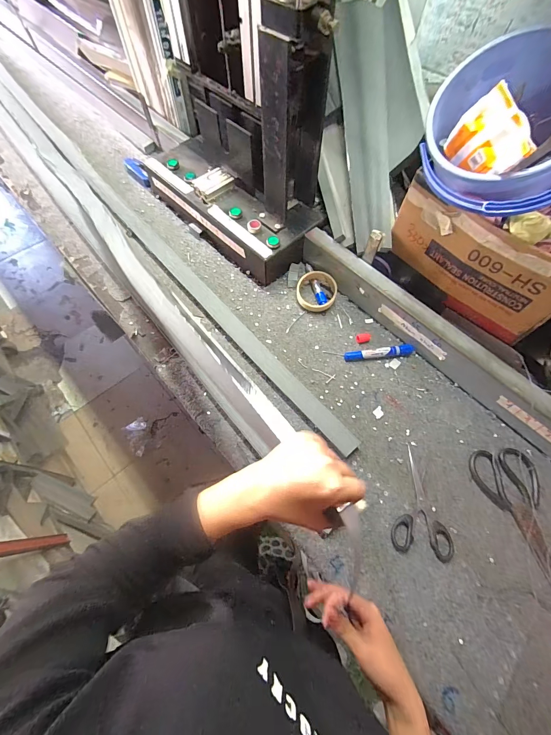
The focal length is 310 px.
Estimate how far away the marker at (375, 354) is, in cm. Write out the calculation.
Edge pixels: (343, 357), (414, 349)
True size across the view ≈ 14.5 cm
Size in the image = √((414 − 343)² + (357 − 349)²) = 71 px
Depth = focal length × true size / size in the image = 310 × 14.5 / 71 = 63.3 cm
